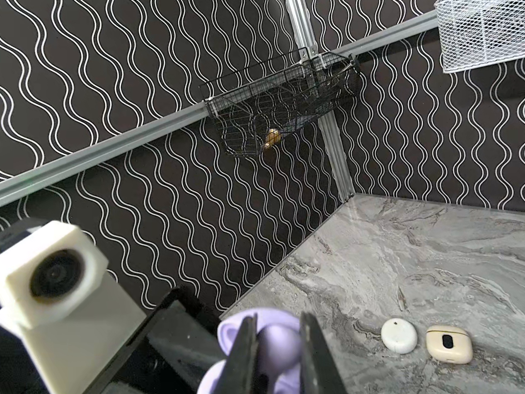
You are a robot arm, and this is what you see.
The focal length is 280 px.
1. gap between jaw tips and the round white case seen at (399, 335)? Round it.
The gap between the jaw tips and the round white case seen at (399, 335) is about 40 centimetres.
2. Must the end effector translate rightward to align with the beige case seen at (448, 344)? Return a boolean.
True
3. Tool tip moves 40 centimetres along its heading. Still short of the beige case seen at (448, 344) afterwards? Return a boolean.
False
4. Under 4 centimetres from my fingertips to the lavender earbud? Return a boolean.
True
5. Report the beige case seen at (448, 344)'s offset above or below the gripper's aim line in the gripper's own frame. Round it.
Aligning the fingers with the beige case seen at (448, 344), as seen in the wrist camera, takes a vertical move of 27 centimetres down.
